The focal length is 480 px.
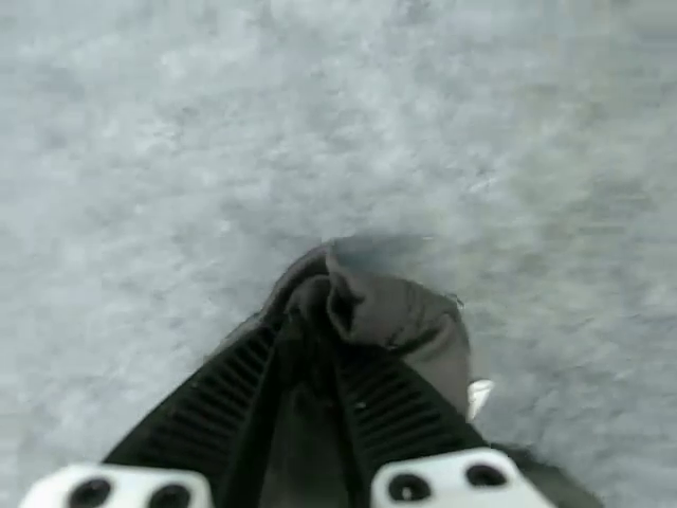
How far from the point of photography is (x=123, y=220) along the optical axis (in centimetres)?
10.7

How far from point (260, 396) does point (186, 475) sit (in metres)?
0.026

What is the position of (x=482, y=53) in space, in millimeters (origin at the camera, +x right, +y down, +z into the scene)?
(29, -37, 91)

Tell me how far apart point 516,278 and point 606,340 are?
0.103 ft

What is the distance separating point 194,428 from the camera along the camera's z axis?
89 mm

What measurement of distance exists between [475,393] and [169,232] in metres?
0.090

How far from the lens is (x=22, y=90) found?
93mm

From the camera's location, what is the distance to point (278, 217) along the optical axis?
10.7 centimetres

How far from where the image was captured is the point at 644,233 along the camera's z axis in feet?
0.354

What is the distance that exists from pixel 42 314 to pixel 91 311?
0.040 ft

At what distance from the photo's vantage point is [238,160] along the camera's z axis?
0.331 ft

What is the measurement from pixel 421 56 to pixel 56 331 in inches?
4.22

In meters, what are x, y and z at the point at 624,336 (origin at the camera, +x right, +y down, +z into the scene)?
(0.075, 0.022, 0.121)

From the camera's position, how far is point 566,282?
0.114 m

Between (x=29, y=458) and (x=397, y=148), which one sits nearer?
(x=397, y=148)

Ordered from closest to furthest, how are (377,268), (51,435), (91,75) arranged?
(91,75) < (377,268) < (51,435)

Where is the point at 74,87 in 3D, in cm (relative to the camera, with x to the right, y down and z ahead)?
(-4.9, -3.1, 9.3)

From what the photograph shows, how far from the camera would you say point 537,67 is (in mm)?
92

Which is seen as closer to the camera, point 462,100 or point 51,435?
point 462,100

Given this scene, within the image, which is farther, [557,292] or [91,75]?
[557,292]

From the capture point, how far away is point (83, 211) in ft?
0.347

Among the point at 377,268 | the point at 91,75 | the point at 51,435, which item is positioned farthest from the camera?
the point at 51,435
